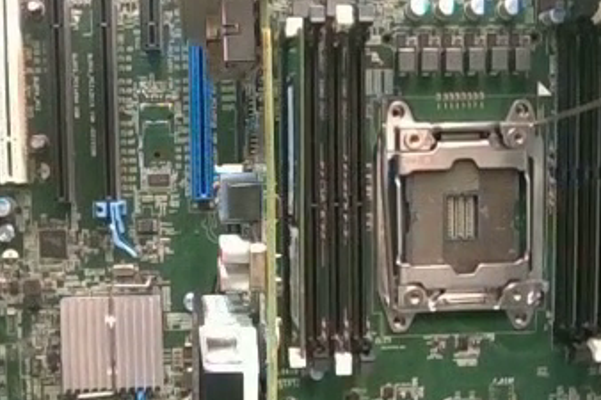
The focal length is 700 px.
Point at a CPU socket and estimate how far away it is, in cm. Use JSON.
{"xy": [461, 185], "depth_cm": 31.1}
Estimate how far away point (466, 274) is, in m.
0.312
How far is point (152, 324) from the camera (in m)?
0.312
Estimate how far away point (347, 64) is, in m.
0.305
